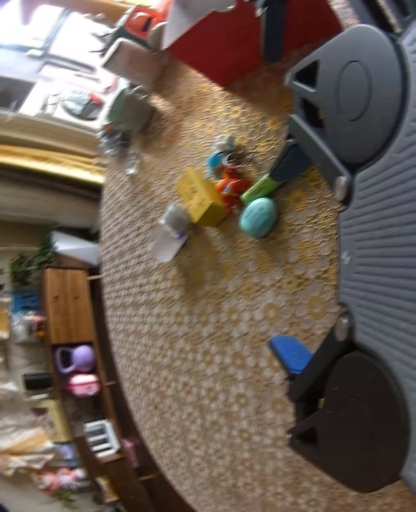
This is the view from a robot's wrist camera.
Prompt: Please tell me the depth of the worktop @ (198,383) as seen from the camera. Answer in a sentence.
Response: I'd say 27.4cm.

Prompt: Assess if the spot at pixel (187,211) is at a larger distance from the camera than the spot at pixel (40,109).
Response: no

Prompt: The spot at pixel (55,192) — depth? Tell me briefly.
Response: About 142.9cm.

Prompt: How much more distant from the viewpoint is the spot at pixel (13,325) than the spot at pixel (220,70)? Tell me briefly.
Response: Estimated 86.2cm.

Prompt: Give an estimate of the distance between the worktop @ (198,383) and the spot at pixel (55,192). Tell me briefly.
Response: About 173.1cm, straight-line.

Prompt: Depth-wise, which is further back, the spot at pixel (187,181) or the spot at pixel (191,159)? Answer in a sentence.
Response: The more distant is the spot at pixel (191,159).

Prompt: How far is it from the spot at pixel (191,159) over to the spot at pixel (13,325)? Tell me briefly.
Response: About 161.1cm.

